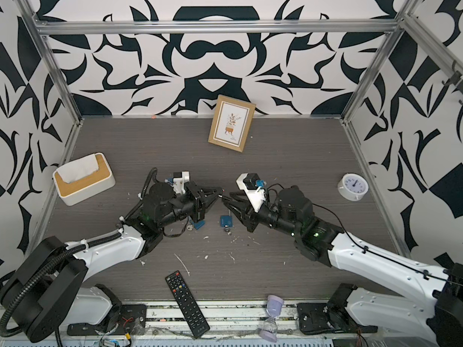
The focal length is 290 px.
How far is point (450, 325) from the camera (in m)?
0.416
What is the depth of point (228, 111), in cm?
107.9
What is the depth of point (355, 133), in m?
1.255
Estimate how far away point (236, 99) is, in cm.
105.9
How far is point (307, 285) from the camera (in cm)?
81.9
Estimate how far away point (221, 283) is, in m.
0.819
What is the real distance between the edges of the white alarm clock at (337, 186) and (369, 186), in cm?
11.1
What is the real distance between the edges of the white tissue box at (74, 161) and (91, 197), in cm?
13.7
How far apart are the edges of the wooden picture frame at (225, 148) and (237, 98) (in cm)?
19.9
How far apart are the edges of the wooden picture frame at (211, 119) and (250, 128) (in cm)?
15.3
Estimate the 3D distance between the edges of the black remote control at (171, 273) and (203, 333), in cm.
17.2
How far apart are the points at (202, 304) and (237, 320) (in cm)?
10.0
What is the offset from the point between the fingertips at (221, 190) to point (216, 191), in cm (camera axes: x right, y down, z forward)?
-1.3, 0.1, -0.5
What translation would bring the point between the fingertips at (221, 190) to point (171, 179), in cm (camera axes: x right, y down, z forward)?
-13.9, -2.9, 0.8
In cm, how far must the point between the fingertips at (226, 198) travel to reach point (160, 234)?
21.0
